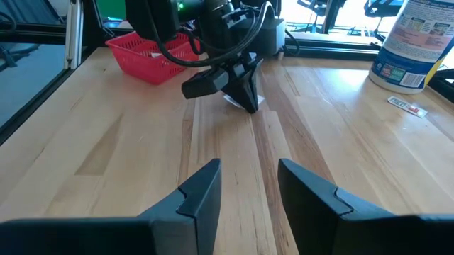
distance from fingertips to the small white packet @ (416, 110) in centimeters? 44.8 cm.
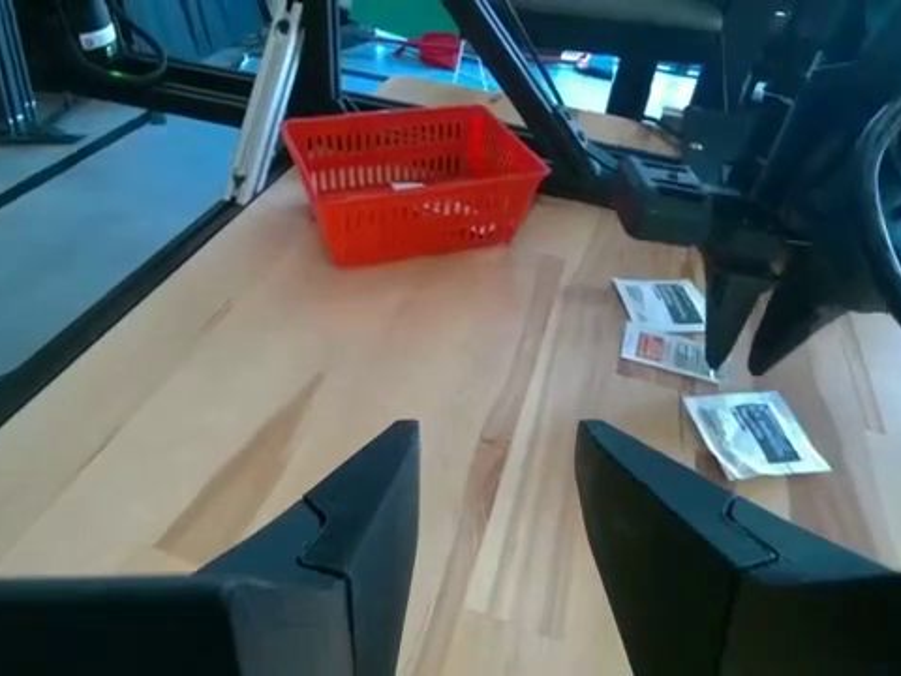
distance from fingertips to the dark label @ (757, 415) in centimeters? 26.4 cm.
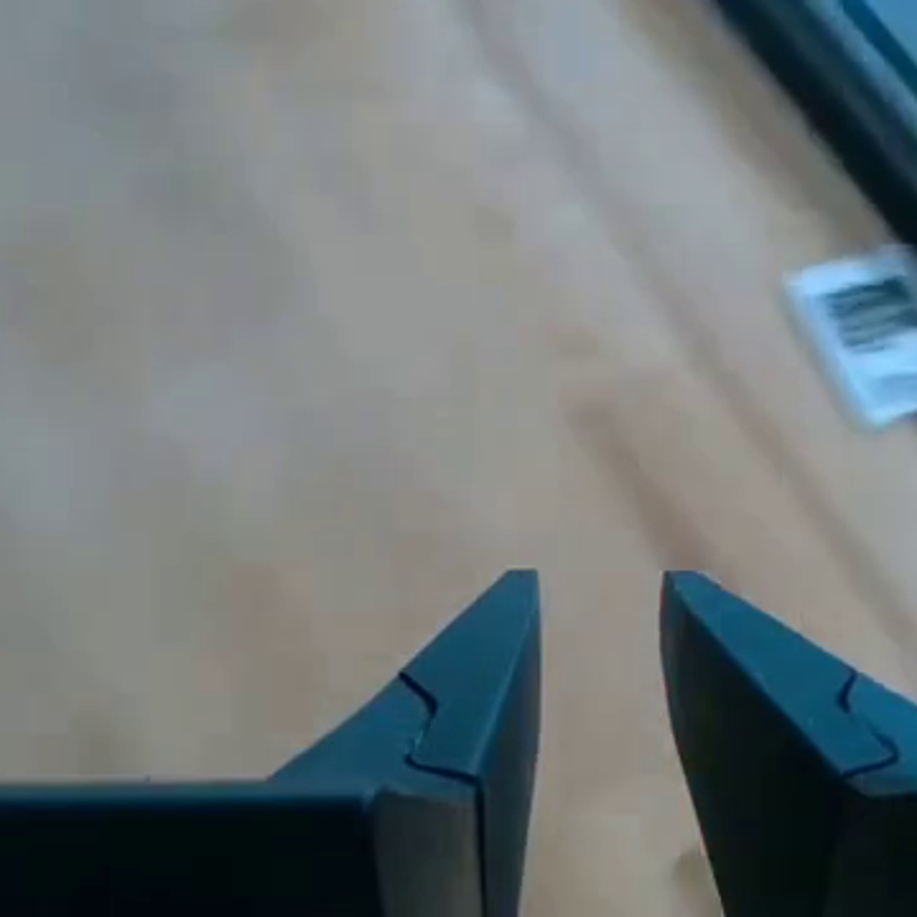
distance from fingertips to the small white packet @ (864, 301) in centimeters? 20.4 cm.
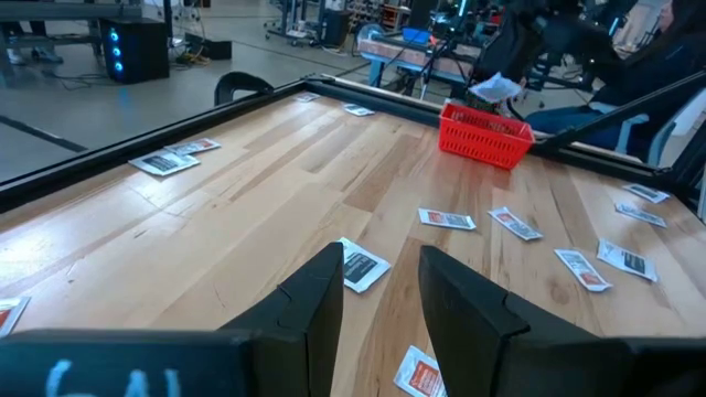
distance from fingertips to the thin white packet @ (366, 266) in centimeters? 22.1 cm.
